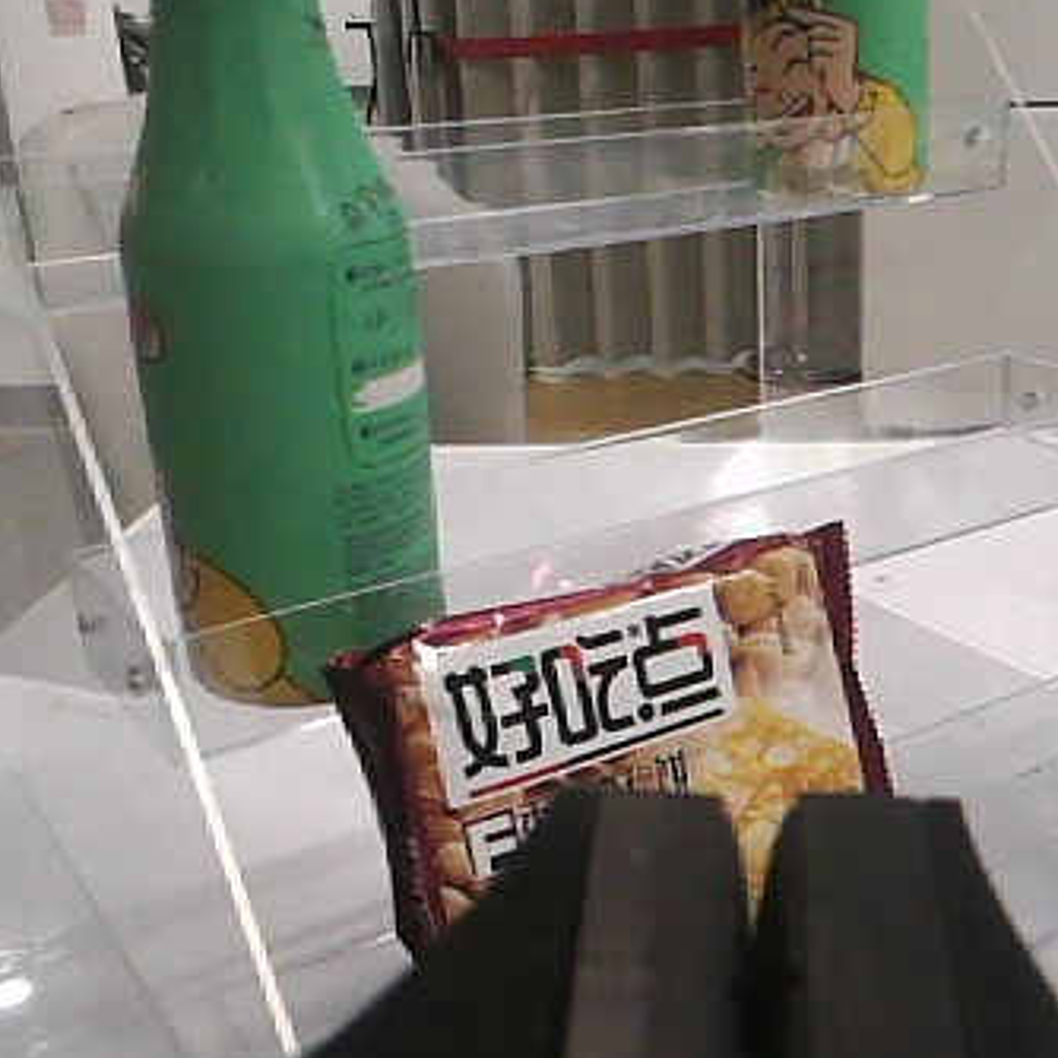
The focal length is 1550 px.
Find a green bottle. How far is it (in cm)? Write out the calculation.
Pixel: (267, 248)
Opposite edges: (127, 295), (409, 255)
Apparent size = sqrt((409 - 127)**2 + (295 - 255)**2) = 285 px
Real size ~ 6.4 cm
Depth = focal length * real size / apparent size = 1550 * 6.4 / 285 = 34.8 cm
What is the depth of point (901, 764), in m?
0.56
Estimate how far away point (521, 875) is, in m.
0.10
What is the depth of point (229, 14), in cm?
33.7
